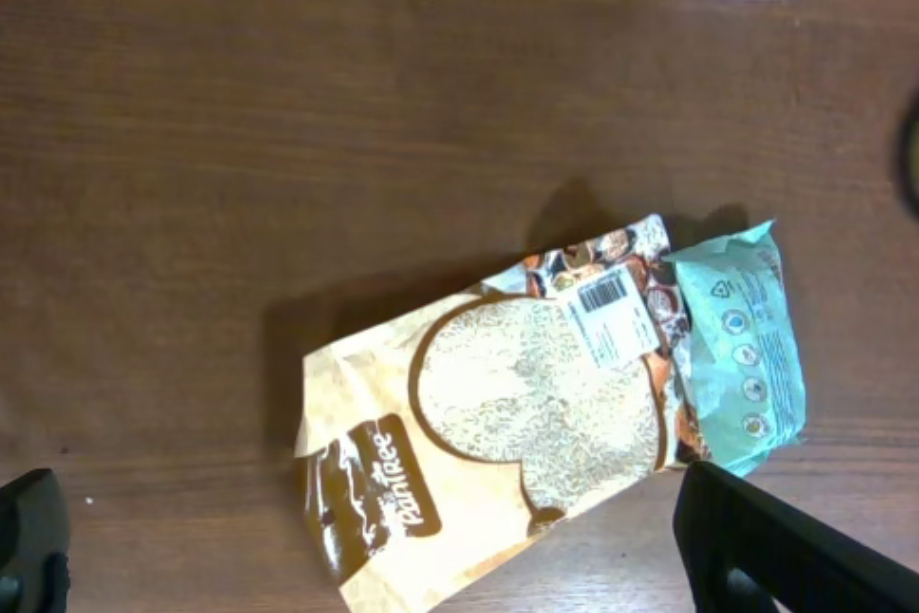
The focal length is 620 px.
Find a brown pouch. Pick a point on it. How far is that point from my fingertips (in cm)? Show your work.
Where the fingertips would meet: at (370, 500), depth ≈ 9.5 cm
Brown pouch: at (494, 410), depth ≈ 32.6 cm
Ahead = object depth − fingertip depth = 32.6 − 9.5 = 23.1 cm
Right of the fingertips ≈ 6.3 cm
Down from the fingertips ≈ 3.4 cm
Distance = √(ahead² + right² + down²) = √(23.1² + 6.3² + 3.4²) = 24.2 cm
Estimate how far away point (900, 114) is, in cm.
37.5
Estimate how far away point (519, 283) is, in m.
0.332
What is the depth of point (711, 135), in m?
0.355
